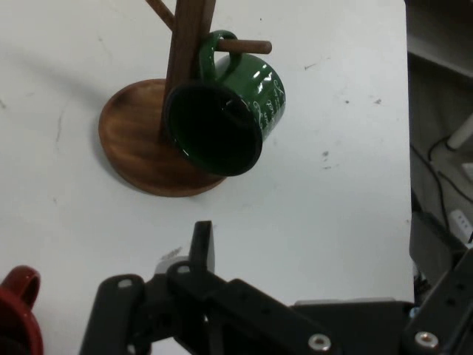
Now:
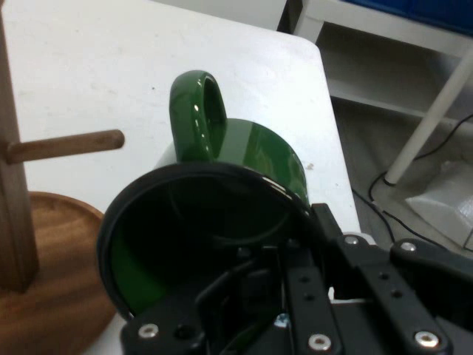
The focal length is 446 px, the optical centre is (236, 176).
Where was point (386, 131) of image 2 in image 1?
[459, 97]
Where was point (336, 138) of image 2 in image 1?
[405, 83]
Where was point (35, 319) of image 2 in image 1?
[176, 161]
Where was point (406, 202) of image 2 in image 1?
[463, 167]
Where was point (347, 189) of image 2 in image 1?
[406, 124]
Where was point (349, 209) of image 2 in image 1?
[404, 140]
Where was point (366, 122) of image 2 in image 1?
[441, 86]
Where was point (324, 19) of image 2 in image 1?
out of view
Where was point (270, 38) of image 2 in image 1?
out of view
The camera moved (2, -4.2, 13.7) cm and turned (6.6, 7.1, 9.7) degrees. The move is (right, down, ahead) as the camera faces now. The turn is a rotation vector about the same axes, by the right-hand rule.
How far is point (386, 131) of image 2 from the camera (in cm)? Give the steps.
Same point in image 1: (459, 97)
Lens distortion: small
With the camera's turn undone = (459, 97) rotated by (-6.6, -7.1, -9.7) degrees = (380, 122)
Shift in y = 122 − 131 = -9 px, too small to triangulate
Estimated depth ≈ 160.0 cm
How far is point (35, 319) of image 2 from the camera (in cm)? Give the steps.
Same point in image 1: (176, 161)
Lens distortion: small
With the camera's turn undone = (176, 161) rotated by (-6.6, -7.1, -9.7) degrees = (121, 228)
Shift in y = 228 − 319 = -91 px
Pixels from centre = 228 − 176 = 52 px
Depth = (focal length × move down − pixels from centre × move ahead) ÷ shift = (446 × (-4.2) − 52 × 13.7) ÷ (-91) = (-1873.2 − 712.4) ÷ (-91) = -2585.6 ÷ (-91) = 28.4 cm
